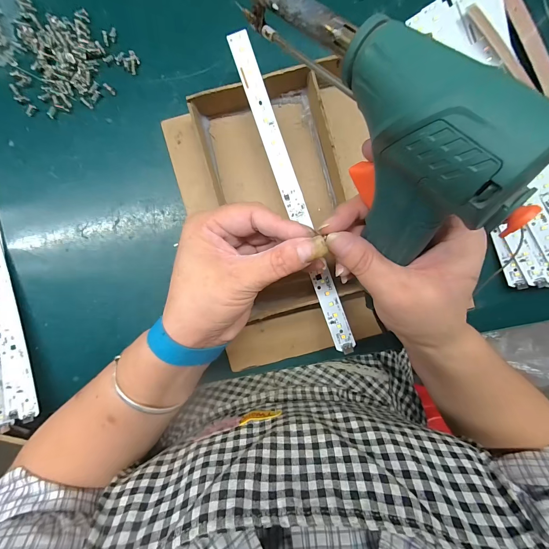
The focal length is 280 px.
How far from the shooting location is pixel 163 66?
27.6 cm

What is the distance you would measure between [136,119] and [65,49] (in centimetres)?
9.0

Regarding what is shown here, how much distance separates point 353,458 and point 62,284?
299mm

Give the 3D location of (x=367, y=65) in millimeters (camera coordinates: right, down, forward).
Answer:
(38, -85, 114)

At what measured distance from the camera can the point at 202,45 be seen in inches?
10.86

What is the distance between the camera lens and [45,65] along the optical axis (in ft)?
0.882

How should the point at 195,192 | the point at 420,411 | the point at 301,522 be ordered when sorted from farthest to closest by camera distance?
1. the point at 420,411
2. the point at 195,192
3. the point at 301,522

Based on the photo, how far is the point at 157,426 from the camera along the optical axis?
235 mm

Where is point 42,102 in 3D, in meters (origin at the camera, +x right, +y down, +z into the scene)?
(-0.226, -0.168, 0.273)

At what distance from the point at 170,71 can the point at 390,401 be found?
0.422 meters

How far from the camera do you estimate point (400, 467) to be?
18.5 cm

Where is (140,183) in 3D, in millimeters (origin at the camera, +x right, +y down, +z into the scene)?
(-135, -91, 280)

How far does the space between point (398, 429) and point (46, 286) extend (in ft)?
1.124

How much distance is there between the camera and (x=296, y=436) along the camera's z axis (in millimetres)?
205

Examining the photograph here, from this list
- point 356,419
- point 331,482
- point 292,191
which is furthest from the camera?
point 292,191

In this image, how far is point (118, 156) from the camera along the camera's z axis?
28.0 cm

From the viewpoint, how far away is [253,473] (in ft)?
0.581

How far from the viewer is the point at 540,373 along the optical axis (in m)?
0.560

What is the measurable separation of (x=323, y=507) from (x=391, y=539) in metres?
0.038

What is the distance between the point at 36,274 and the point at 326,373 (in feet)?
1.039

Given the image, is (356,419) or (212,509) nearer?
(212,509)

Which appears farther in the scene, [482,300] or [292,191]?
[482,300]
